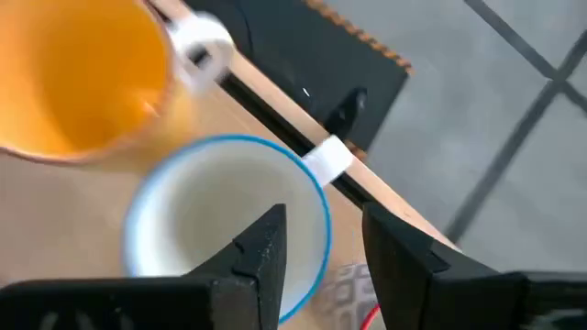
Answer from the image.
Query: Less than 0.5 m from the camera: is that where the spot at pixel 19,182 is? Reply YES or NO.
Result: YES
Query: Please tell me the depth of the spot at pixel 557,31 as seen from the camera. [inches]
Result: Roughly 56.1 in
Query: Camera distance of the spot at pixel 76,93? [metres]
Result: Roughly 0.152 m
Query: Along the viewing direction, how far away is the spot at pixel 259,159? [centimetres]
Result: Roughly 13.4 cm
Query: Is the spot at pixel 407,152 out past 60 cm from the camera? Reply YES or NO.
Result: YES
